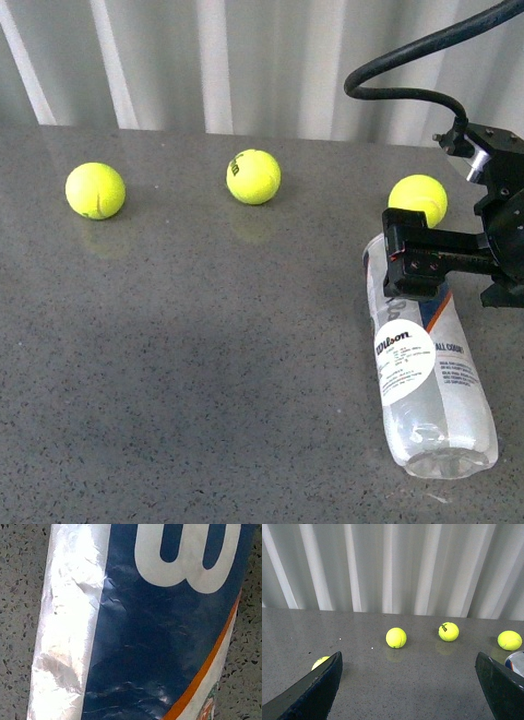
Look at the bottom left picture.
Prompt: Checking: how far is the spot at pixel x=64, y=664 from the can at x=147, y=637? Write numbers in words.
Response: three centimetres

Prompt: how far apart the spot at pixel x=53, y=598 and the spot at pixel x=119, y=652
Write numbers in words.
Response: three centimetres

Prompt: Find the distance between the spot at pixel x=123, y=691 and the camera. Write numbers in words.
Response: ten centimetres

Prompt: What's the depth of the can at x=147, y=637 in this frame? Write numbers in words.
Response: ten centimetres

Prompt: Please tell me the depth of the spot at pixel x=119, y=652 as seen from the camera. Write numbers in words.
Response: ten centimetres

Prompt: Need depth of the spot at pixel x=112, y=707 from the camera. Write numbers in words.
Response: ten centimetres

